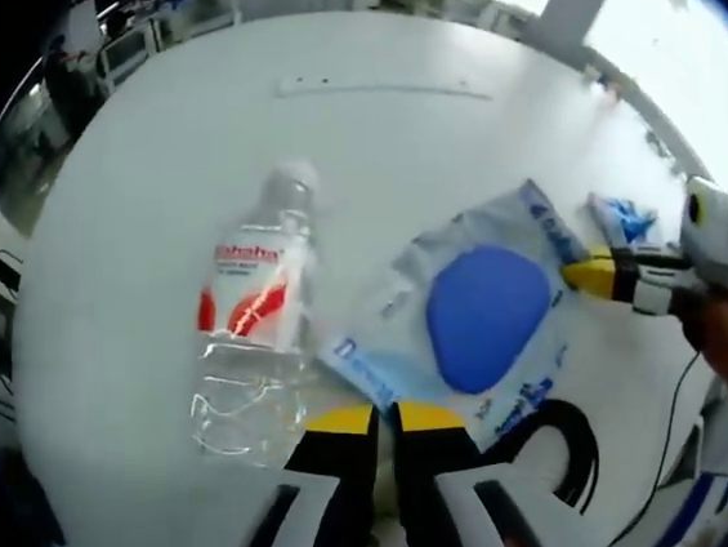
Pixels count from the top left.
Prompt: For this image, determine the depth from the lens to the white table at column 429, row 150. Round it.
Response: The camera is 0.23 meters from the white table at column 429, row 150.

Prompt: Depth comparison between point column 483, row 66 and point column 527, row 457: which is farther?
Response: Farther: point column 483, row 66

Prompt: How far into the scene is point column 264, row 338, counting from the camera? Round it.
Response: Close to 0.10 meters.

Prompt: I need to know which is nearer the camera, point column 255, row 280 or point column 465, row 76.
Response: It's point column 255, row 280.

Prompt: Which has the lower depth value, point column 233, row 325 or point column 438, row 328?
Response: Going with point column 233, row 325.

